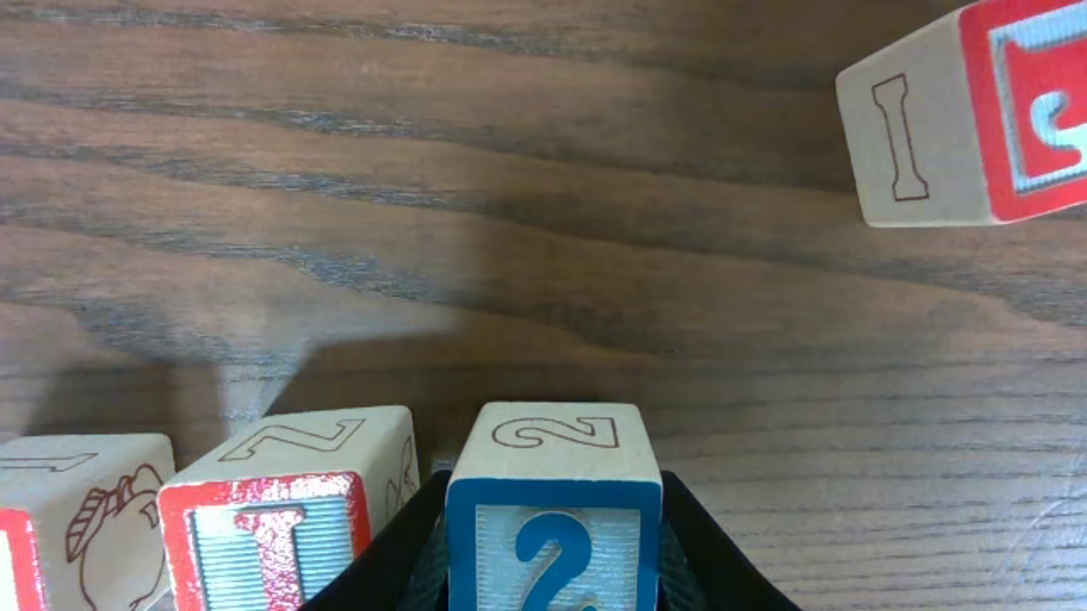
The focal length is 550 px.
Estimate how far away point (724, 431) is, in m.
0.110
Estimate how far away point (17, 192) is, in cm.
10.1
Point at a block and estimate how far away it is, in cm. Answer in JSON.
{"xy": [552, 493], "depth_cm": 7.5}
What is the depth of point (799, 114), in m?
0.102
